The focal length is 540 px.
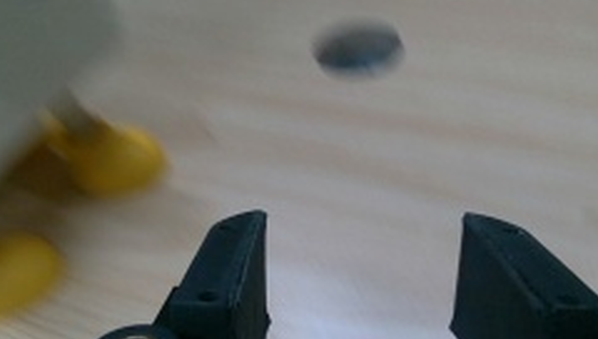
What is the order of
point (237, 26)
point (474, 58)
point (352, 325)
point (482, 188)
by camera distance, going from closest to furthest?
point (352, 325)
point (482, 188)
point (474, 58)
point (237, 26)

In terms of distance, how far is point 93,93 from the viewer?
37.4cm

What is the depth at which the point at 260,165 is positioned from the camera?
29.1cm

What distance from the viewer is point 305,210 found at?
0.862 feet

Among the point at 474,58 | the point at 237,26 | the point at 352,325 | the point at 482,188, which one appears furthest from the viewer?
the point at 237,26

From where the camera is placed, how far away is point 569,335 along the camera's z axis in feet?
0.216

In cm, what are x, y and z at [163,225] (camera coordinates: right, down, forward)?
(-6.8, 2.8, 27.2)

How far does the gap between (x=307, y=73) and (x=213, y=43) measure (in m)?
0.086

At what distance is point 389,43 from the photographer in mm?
355

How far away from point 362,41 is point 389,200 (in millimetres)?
144

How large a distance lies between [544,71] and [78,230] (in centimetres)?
26.9

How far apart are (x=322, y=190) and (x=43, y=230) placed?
14.8cm

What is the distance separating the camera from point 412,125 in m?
0.293

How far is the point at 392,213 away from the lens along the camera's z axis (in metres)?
0.251

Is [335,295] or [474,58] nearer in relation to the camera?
[335,295]

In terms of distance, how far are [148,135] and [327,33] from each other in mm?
145

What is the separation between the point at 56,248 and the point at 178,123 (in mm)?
102

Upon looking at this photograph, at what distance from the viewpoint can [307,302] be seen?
22.4cm

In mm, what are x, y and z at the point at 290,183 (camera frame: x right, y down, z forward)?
(-4, 7, 278)

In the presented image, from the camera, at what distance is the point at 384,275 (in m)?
0.228

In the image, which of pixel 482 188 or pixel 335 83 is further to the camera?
pixel 335 83

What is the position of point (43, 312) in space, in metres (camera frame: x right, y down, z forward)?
(-0.117, 0.066, 0.246)

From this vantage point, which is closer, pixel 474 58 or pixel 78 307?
pixel 78 307
